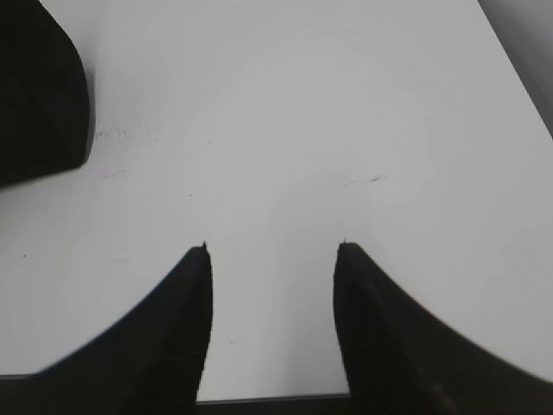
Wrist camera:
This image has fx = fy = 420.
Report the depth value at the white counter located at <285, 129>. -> The camera sees the white counter located at <285, 129> at a depth of 431 mm.
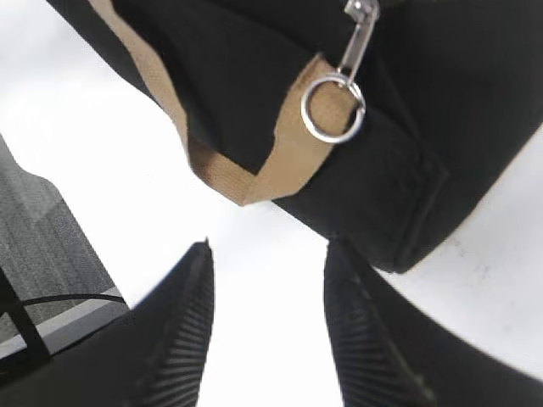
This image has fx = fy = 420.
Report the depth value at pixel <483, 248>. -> The camera sees pixel <483, 248> at a depth of 281 mm.
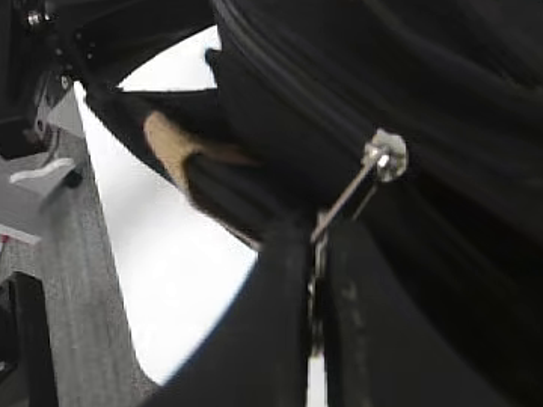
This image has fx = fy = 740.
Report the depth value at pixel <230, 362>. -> The camera sees pixel <230, 362> at a depth of 81 mm.
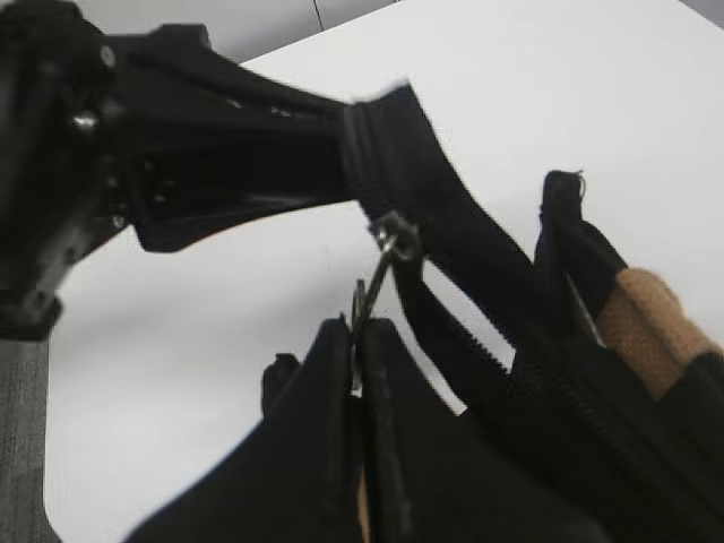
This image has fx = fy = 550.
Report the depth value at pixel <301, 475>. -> The camera sees pixel <301, 475> at a depth of 67 mm.
